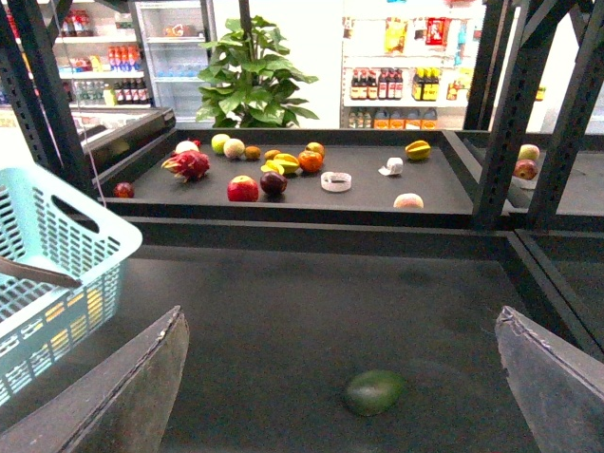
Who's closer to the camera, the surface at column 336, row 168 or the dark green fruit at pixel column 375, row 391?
The dark green fruit at pixel column 375, row 391
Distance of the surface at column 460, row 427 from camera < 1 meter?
Yes
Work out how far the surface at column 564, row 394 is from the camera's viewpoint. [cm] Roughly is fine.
About 7 centimeters
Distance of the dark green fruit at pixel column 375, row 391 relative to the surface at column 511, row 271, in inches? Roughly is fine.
About 17 inches
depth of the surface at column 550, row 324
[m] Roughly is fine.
About 0.64 meters
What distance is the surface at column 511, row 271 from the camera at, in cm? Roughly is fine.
About 78 centimeters
